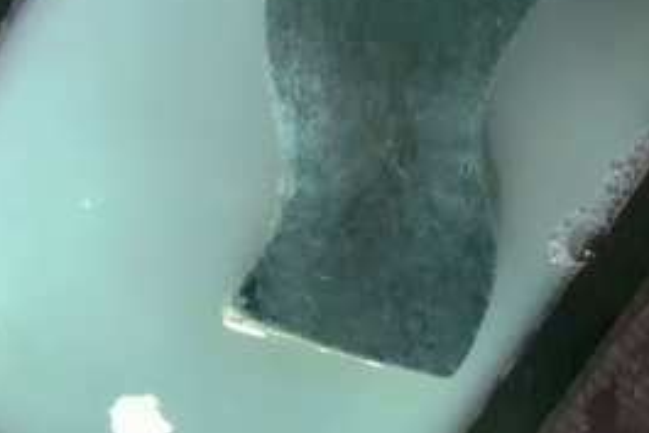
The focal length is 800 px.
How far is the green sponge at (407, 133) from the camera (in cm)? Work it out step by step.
Actual size ~ 5.6 cm
Edge pixels: (274, 110), (486, 148)
Apparent size = sqrt((486 - 274)**2 + (148 - 110)**2) = 215 px
Depth = focal length * actual size / apparent size = 800 * 5.6 / 215 = 20.8 cm
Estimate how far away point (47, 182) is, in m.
0.23
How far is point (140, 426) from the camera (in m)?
0.24
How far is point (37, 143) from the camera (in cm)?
22.3
